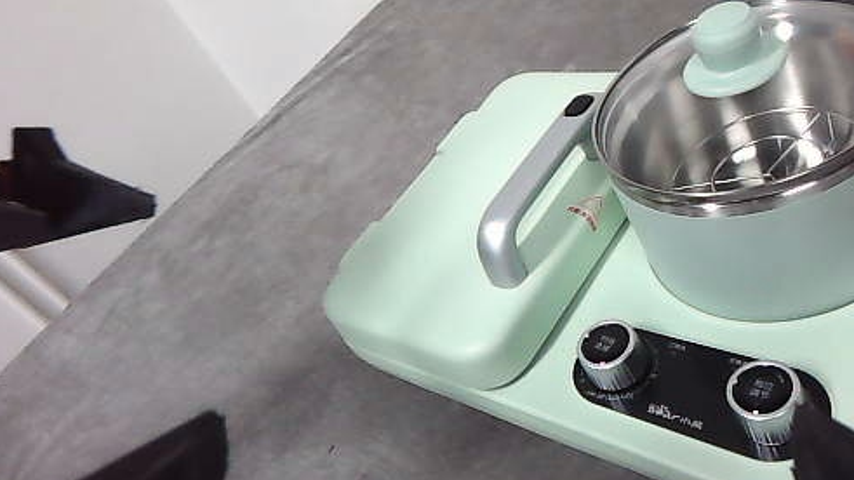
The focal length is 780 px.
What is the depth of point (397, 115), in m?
0.86
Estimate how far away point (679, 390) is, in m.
0.40
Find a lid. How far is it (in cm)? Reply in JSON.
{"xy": [759, 105], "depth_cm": 40.1}
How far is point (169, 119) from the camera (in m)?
1.55
